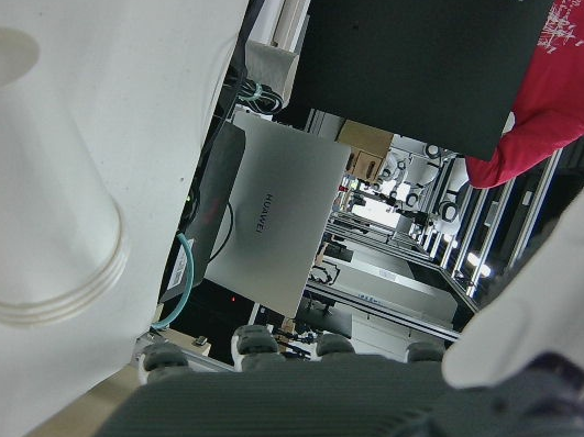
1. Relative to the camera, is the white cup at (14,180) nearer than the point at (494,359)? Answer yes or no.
No.
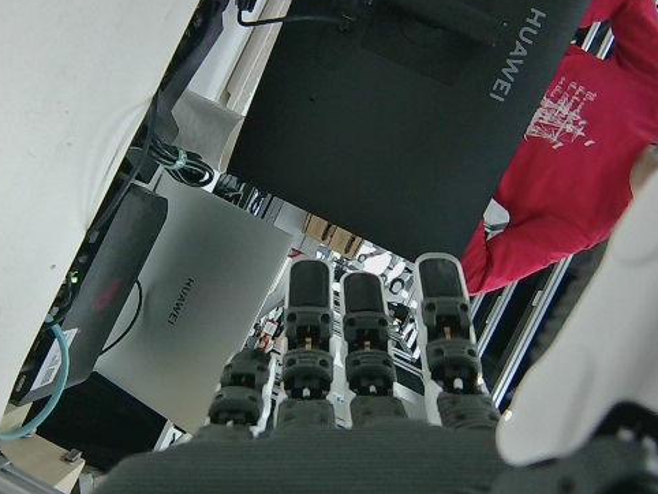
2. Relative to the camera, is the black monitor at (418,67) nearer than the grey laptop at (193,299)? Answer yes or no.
Yes.
